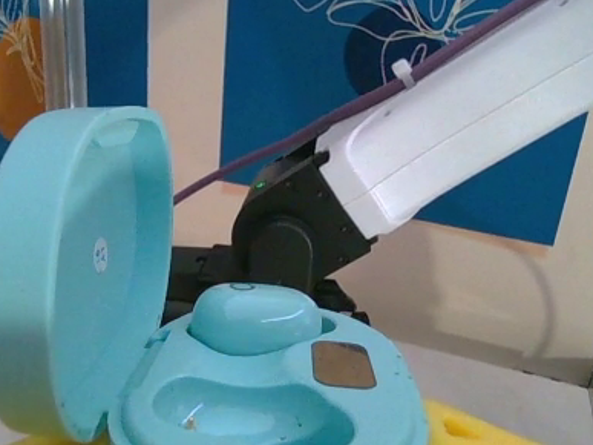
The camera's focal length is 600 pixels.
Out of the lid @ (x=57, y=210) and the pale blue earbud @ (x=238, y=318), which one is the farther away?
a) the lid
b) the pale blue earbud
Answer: b
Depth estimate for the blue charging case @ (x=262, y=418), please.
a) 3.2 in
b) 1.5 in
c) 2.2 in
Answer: a
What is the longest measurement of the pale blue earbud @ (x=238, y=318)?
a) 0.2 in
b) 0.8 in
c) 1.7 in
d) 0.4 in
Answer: b
